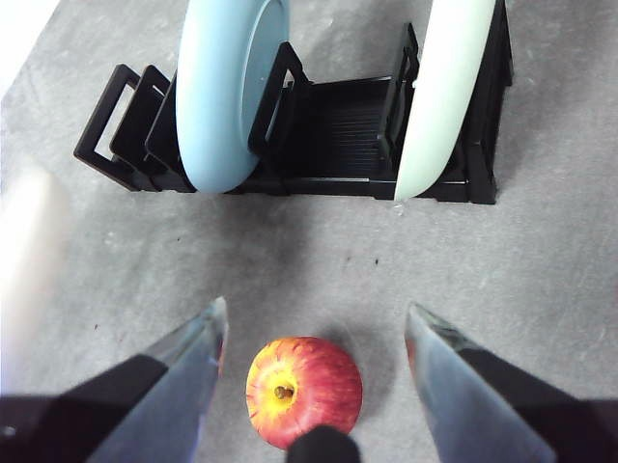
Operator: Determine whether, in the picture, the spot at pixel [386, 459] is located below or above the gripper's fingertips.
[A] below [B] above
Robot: A
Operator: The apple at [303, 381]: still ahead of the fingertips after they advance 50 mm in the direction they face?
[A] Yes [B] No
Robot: A
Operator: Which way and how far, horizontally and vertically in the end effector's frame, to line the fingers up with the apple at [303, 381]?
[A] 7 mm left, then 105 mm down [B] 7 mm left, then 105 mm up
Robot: A
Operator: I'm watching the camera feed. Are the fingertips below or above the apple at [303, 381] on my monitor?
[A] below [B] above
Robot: B
